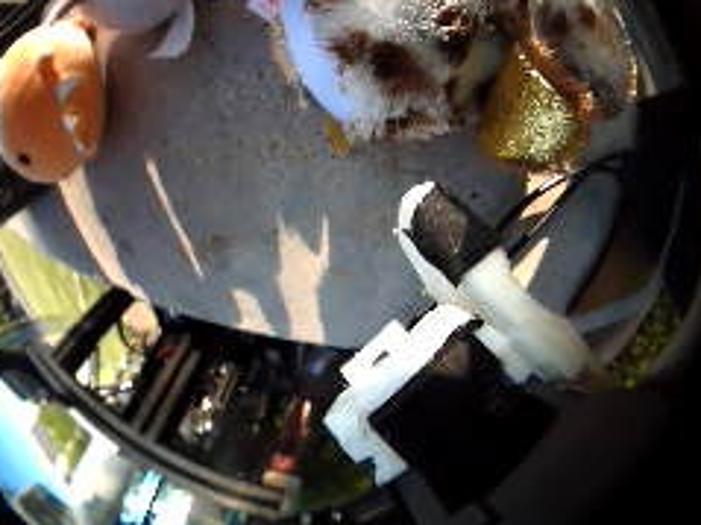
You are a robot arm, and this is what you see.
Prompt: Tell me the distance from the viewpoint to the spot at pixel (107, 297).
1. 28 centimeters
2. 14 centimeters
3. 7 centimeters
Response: 1

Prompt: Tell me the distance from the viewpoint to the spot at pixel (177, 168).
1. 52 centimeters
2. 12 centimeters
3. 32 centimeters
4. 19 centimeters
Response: 2

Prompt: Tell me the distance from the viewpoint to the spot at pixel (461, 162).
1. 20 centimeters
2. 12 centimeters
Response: 2

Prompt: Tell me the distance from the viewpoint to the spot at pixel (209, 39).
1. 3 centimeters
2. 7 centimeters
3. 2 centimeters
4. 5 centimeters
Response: 2

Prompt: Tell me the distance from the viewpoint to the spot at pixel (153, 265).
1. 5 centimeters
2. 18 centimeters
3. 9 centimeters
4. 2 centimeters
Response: 2

